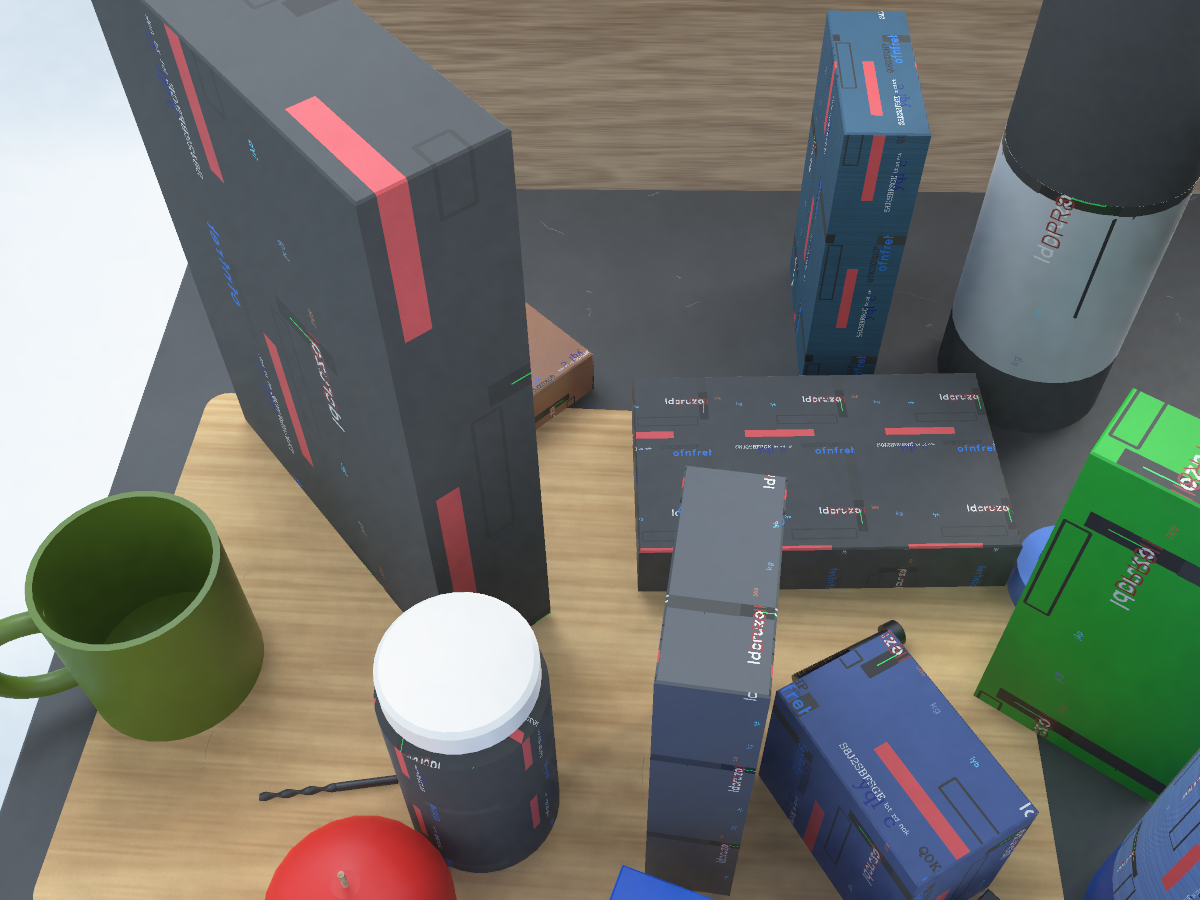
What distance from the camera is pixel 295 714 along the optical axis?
55.7cm

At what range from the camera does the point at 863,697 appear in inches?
18.59

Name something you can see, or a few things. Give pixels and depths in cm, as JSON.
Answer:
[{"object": "box", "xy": [849, 468], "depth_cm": 59.7}]

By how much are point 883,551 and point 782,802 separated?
126 mm

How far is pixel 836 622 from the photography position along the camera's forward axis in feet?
1.92

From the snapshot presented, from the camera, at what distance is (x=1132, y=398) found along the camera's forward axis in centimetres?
43.5

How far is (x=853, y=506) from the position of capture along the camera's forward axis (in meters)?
0.58

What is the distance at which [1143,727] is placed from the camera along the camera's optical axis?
0.50 m

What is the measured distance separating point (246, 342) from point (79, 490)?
3.312ft

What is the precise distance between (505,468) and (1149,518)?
0.773 ft

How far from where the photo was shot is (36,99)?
194.6 centimetres

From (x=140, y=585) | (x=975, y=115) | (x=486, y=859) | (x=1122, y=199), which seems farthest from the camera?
(x=975, y=115)

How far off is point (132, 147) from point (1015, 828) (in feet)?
5.80

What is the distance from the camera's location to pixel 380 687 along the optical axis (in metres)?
0.42

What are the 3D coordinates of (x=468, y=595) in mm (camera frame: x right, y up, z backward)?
(-48, -53, -447)

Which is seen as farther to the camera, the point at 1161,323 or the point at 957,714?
the point at 1161,323

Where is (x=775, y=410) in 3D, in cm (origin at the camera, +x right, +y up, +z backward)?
(8.9, 2.0, -62.1)

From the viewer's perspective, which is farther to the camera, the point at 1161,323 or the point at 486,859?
the point at 1161,323
